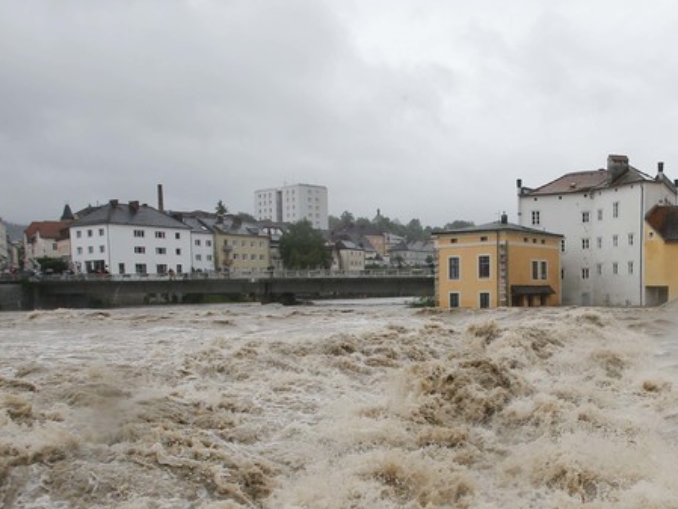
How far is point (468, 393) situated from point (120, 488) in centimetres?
651

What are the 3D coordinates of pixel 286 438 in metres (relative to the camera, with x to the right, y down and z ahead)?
(-0.78, 2.76, 8.89)

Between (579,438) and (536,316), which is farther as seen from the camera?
(536,316)

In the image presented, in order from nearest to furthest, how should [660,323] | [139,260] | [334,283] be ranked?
[660,323]
[334,283]
[139,260]

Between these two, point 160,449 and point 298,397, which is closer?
point 160,449

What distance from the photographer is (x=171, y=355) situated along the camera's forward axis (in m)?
14.2

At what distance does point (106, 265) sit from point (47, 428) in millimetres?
56560

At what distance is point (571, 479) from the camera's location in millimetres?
7358

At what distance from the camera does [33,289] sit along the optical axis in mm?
49297

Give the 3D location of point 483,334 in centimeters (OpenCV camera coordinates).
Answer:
(439, 246, 1815)

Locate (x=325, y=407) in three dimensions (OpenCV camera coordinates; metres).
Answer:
(-0.24, 2.71, 10.53)

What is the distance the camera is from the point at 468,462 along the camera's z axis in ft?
27.7

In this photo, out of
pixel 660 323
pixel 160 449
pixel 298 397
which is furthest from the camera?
pixel 660 323

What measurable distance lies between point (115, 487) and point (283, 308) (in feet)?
104

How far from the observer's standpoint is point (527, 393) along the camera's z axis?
1168 centimetres

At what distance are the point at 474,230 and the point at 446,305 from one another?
5.21 meters

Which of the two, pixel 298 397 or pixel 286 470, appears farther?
pixel 298 397

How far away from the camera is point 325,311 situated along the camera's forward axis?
33.4m

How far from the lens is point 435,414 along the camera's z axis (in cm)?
1018

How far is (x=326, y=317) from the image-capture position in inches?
1094

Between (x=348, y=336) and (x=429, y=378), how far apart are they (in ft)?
16.8

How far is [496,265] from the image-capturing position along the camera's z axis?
124 ft

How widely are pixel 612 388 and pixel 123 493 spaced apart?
10178 mm
